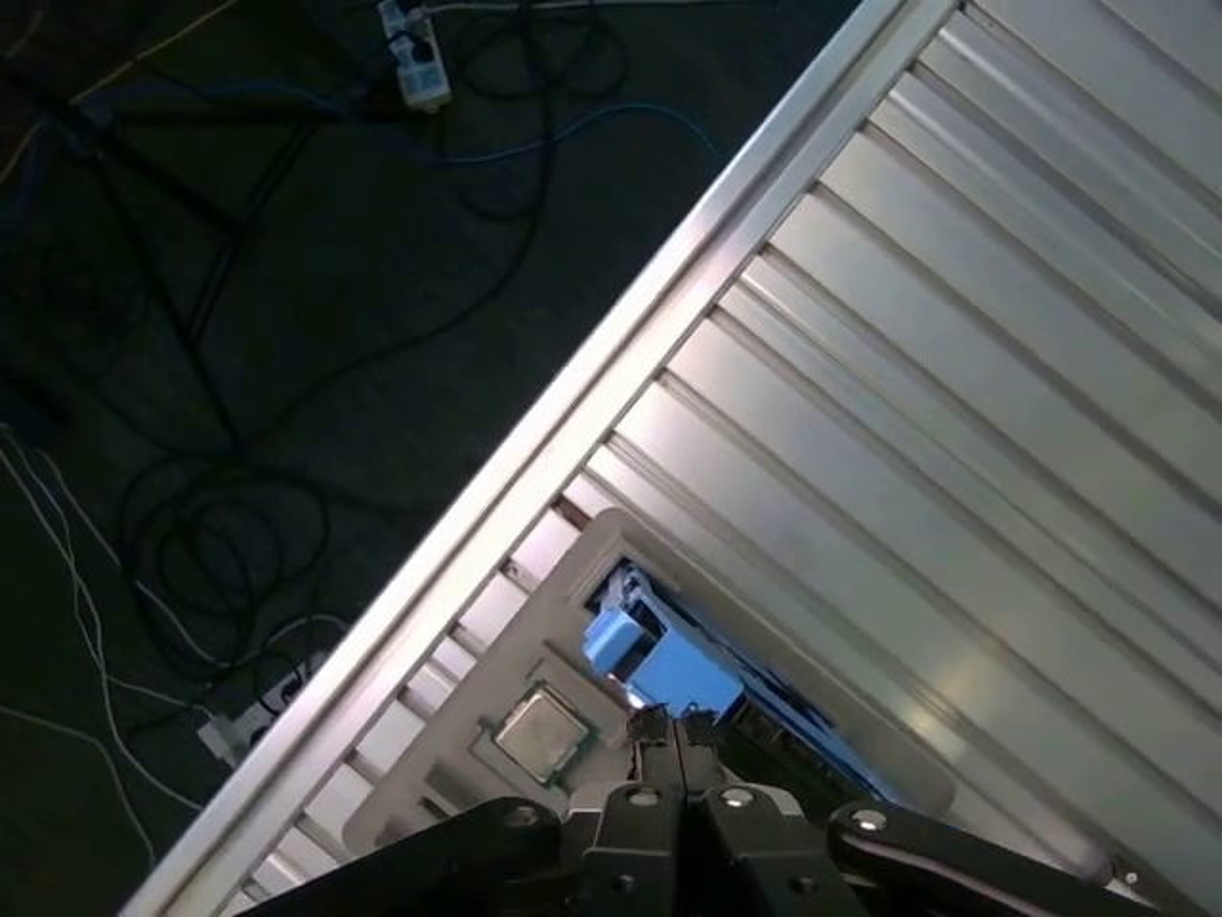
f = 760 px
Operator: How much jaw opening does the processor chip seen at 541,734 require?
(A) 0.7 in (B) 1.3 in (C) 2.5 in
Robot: (B)
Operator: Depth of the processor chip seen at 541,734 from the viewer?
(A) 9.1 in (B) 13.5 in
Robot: (B)
